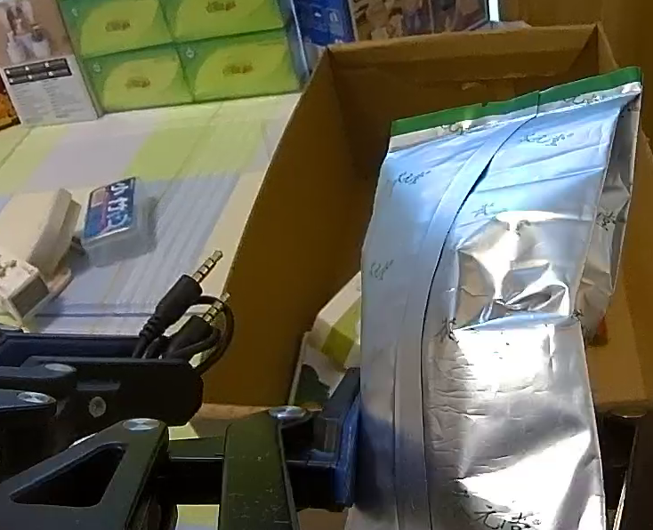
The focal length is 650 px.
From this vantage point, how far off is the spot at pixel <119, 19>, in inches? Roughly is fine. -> 27 inches
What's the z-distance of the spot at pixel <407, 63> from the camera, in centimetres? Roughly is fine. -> 48 centimetres
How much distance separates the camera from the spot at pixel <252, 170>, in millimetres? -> 626 millimetres
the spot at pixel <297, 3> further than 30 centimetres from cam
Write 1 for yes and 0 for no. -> 1
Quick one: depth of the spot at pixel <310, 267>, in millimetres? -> 429 millimetres
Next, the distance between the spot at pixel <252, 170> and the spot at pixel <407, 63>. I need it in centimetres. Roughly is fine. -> 20 centimetres
